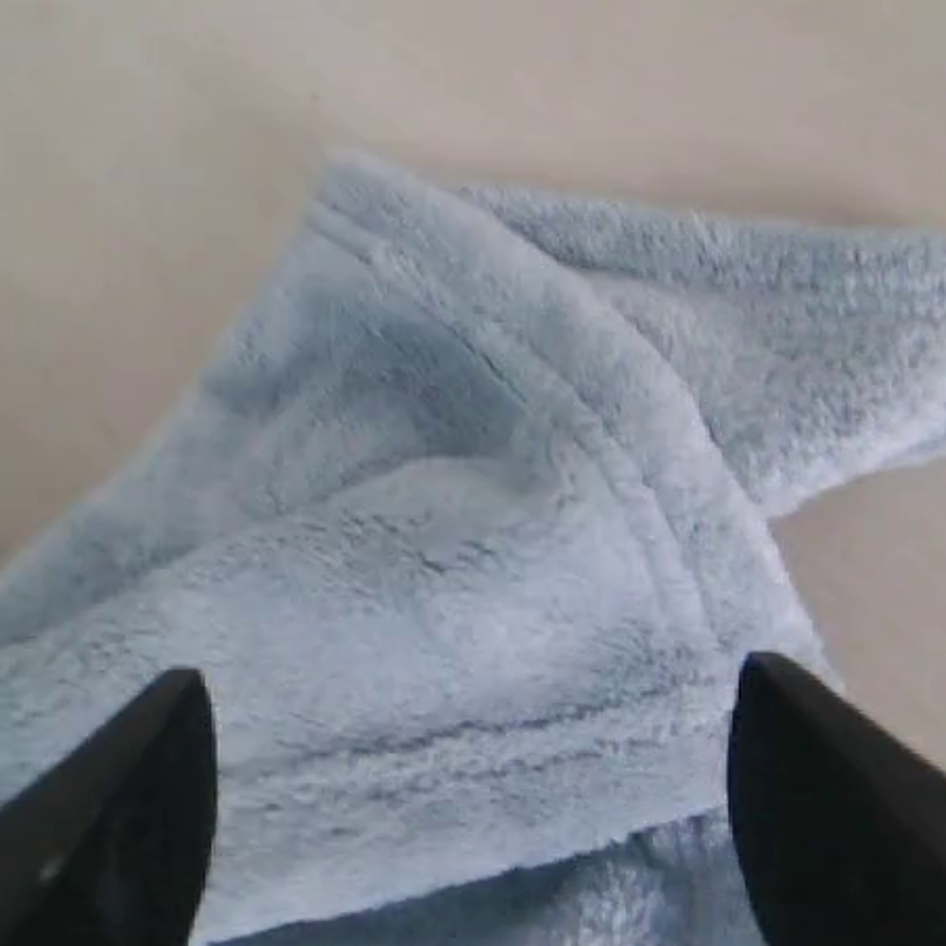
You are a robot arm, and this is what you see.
Fingertips to the towel at (494, 545): how far? Use a full sentence.
Answer: The Euclidean distance from the gripper fingertips to the towel at (494, 545) is 61 mm.
